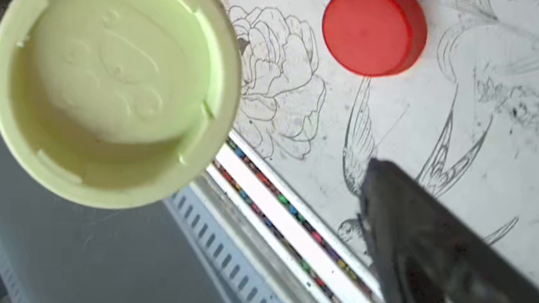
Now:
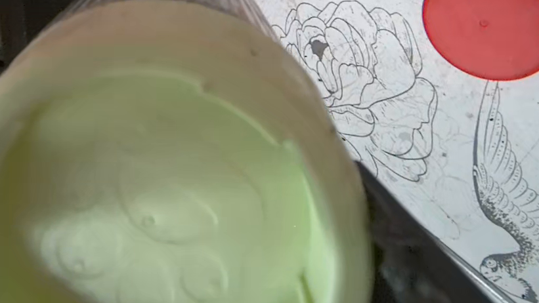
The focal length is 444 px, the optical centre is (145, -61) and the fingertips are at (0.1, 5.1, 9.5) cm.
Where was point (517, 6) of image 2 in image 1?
[386, 21]
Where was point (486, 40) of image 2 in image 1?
[363, 45]
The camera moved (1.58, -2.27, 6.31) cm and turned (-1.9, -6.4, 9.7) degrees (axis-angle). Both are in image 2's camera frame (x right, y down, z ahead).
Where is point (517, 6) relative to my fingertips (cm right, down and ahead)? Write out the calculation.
In image 1: (386, 21)
Lens distortion: small
Corrected for the turn = (386, 21) rotated by (1.9, 6.4, -9.7) degrees = (463, -38)
Shift in x = 463 - 517 = -54 px
Pixels from centre = 463 - 145 = 318 px
Depth = (focal length × move right - pixels from centre × move ahead) / shift = (444 × 1.58 - 318 × 6.31) / (-54) = (701.52 - 2006.58) / (-54) = -1305.06 / (-54) = 24.2 cm
Right of the camera ≈ 20.3 cm
Down from the camera ≈ 3.5 cm
Offset = (right, down, depth) - fingertips = (20.3, 3.5, 24.2) - (0.1, 5.1, 9.5) = (20.2, -1.6, 14.7) cm
Between the fingers? no
